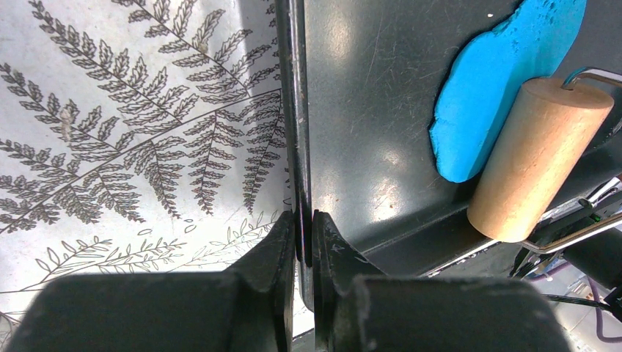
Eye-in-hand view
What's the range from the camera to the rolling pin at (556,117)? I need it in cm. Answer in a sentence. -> From where the picture was taken, the rolling pin at (556,117) is about 16.3 centimetres away.
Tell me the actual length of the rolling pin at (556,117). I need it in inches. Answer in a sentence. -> Measured end to end, the rolling pin at (556,117) is approximately 4.1 inches.
